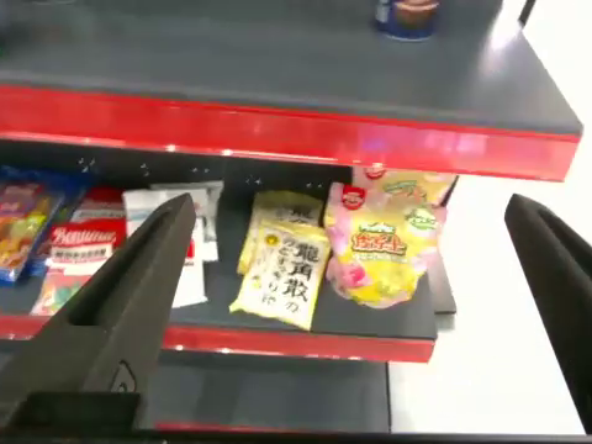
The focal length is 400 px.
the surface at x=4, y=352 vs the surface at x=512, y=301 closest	The surface at x=4, y=352.
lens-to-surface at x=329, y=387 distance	98.3 centimeters.
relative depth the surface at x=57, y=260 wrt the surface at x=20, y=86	35.6 centimeters.
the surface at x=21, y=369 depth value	6.9 centimeters.
